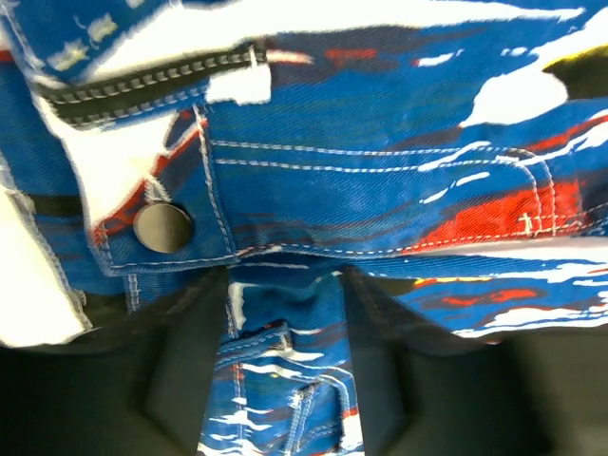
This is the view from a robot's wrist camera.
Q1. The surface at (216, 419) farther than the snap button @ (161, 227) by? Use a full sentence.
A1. The depth of the surface at (216, 419) minus the depth of the snap button @ (161, 227) comes out to 5.5 centimeters.

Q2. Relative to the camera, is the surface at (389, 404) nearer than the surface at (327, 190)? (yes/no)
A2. Yes

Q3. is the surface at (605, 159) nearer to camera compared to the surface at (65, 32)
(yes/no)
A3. No

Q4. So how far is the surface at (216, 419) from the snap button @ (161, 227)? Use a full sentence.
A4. The real-world distance between the surface at (216, 419) and the snap button @ (161, 227) is approximately 10.9 centimeters.

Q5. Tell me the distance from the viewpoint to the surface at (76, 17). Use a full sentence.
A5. Relative to the camera, the surface at (76, 17) sits at a depth of 9.7 centimeters.

